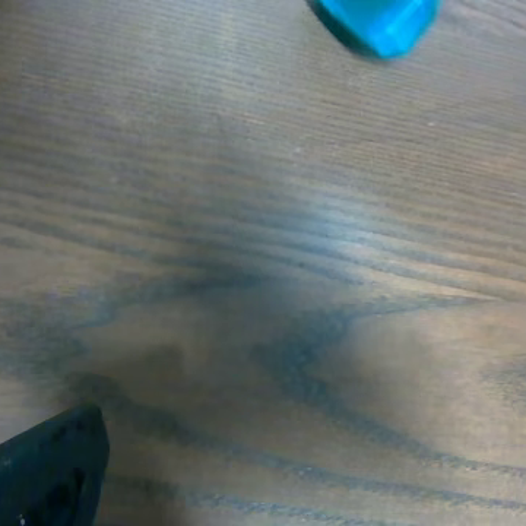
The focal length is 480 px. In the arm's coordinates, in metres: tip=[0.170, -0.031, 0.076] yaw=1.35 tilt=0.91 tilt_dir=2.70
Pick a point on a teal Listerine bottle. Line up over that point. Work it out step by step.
Teal Listerine bottle: at (386, 24)
Spot straight below the gripper: (260, 450)
Gap right in the picture ≈ 0.049 m
Gap up in the picture ≈ 0.210 m
Picture right, in the arm's axes = (cos(yaw), sin(yaw)) = (cos(1.35), sin(1.35)) = (0.219, 0.976)
Picture up, in the arm's axes = (-sin(yaw), cos(yaw)) = (-0.976, 0.219)
Move = gap right × picture right + gap up × picture up = 0.049 × (0.219, 0.976) + 0.210 × (-0.976, 0.219) = (-0.194, 0.094) m
New position = tip + move = (0.170, -0.031) + (-0.194, 0.094) = (-0.024, 0.063) m
Length of the move = √((-0.194)² + 0.094²) = 0.216 m
Lined up before the move (within 0.02 m)? 0.216 ≥ 0.02, so no
